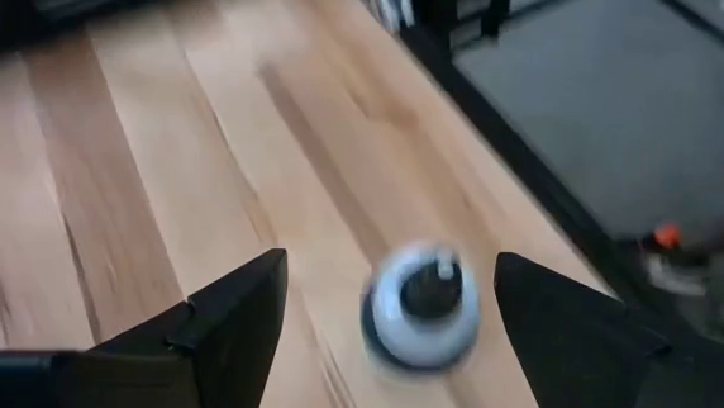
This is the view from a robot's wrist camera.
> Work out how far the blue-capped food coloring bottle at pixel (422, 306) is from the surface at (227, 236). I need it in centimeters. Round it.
The straight-line distance between the blue-capped food coloring bottle at pixel (422, 306) and the surface at (227, 236) is 15cm.
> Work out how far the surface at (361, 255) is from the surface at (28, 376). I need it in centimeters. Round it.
The straight-line distance between the surface at (361, 255) and the surface at (28, 376) is 18cm.
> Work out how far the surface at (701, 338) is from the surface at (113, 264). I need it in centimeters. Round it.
The straight-line distance between the surface at (701, 338) and the surface at (113, 264) is 23cm.
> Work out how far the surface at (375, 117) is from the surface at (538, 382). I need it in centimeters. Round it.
The straight-line distance between the surface at (375, 117) and the surface at (538, 382) is 19cm.
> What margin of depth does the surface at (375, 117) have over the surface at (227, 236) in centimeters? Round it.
The depth of the surface at (375, 117) minus the depth of the surface at (227, 236) comes out to 3cm.
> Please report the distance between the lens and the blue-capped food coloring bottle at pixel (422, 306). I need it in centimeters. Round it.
The blue-capped food coloring bottle at pixel (422, 306) has a depth from the camera of 10cm.
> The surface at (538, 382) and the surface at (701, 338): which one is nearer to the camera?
Of the surface at (701, 338) and the surface at (538, 382), the one nearer the lens is the surface at (701, 338).
